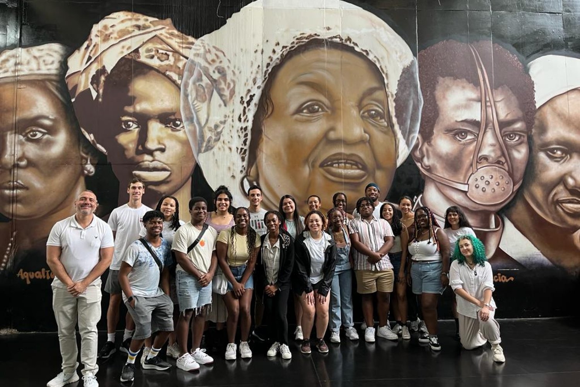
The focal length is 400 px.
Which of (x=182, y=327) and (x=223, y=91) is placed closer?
(x=182, y=327)

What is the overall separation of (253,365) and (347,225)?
179cm

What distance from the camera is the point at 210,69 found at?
5590 mm

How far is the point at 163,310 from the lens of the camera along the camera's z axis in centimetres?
358

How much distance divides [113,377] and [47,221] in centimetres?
270

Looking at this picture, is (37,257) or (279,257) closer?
(279,257)

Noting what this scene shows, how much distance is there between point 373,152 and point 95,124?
3829 mm

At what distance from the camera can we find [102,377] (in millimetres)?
3561

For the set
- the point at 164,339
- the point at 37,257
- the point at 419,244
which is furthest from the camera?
the point at 37,257

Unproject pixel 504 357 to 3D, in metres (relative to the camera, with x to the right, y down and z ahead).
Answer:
(2.11, 1.61, 3.94)

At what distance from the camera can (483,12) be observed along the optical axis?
5941 mm

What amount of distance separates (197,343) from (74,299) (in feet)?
3.87

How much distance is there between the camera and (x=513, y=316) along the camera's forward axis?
5.63 m

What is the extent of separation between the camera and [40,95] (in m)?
5.40

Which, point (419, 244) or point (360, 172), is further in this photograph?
point (360, 172)

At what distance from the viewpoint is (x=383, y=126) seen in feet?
18.7

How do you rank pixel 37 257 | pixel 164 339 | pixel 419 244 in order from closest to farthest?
1. pixel 164 339
2. pixel 419 244
3. pixel 37 257

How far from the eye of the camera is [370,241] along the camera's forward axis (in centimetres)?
445

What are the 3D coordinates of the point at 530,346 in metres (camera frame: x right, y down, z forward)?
(2.62, 1.67, 4.37)

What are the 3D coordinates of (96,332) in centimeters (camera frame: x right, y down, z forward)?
(-161, 116, 334)

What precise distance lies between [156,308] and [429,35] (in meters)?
5.17

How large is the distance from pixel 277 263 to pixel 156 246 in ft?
3.84

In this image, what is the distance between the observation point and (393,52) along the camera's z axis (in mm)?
5789
